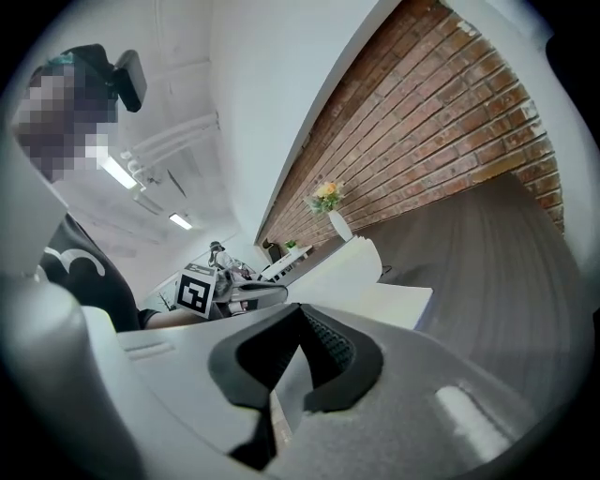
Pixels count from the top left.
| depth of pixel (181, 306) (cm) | 17.2 |
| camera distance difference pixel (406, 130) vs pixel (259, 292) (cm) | 16.8 |
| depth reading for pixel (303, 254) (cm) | 151.8 |
